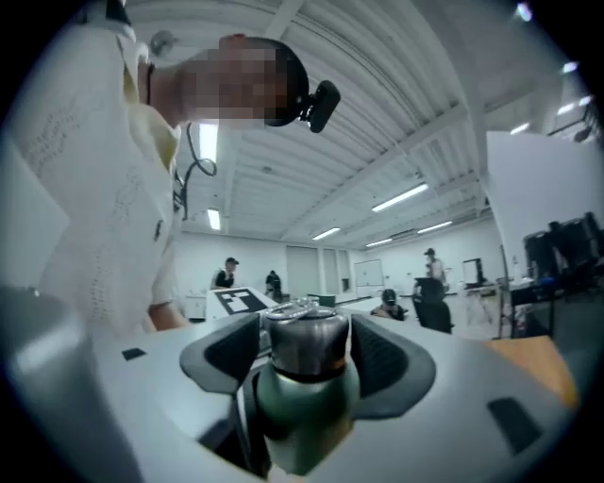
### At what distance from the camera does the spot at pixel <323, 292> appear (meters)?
4.54

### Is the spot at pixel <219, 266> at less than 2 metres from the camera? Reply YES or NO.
NO

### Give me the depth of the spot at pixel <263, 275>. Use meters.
4.12

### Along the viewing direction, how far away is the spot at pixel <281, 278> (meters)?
4.27

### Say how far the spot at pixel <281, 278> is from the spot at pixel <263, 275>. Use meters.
0.55

